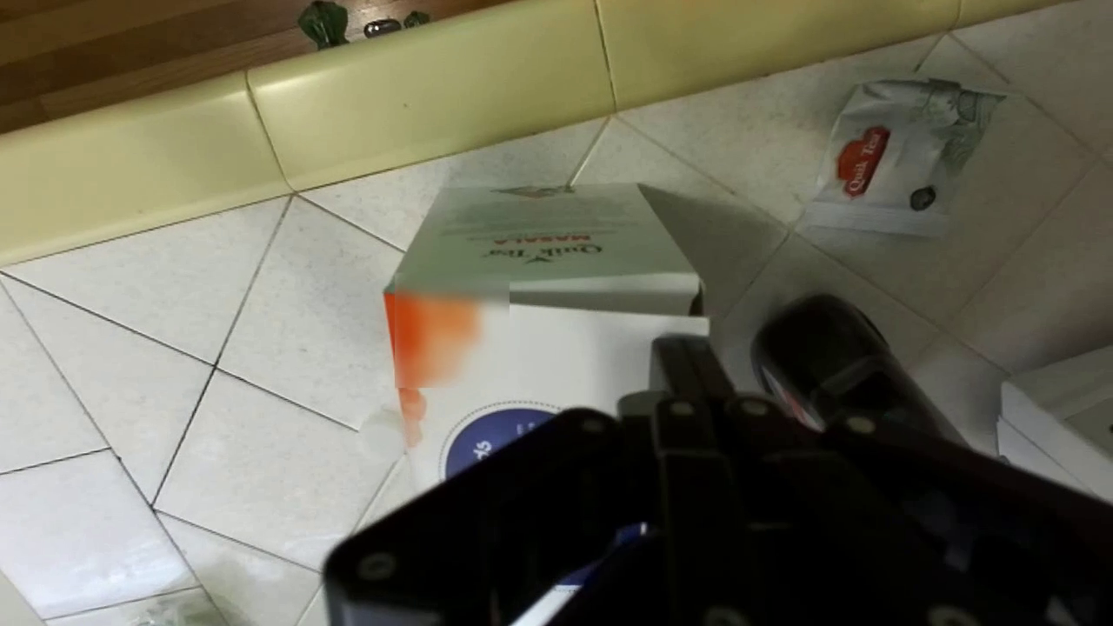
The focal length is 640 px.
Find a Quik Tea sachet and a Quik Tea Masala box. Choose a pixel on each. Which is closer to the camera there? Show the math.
Quik Tea sachet: pixel (891, 162), depth ~ 30.0 cm
Quik Tea Masala box: pixel (534, 244), depth ~ 21.6 cm
Comparison: 21.6 < 30.0
Answer: Quik Tea Masala box
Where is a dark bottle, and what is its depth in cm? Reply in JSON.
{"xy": [843, 364], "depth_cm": 27.1}
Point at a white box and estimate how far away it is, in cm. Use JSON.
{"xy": [1066, 409], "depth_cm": 30.6}
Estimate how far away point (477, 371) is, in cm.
19.0
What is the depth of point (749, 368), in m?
0.353
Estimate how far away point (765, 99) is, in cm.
29.3
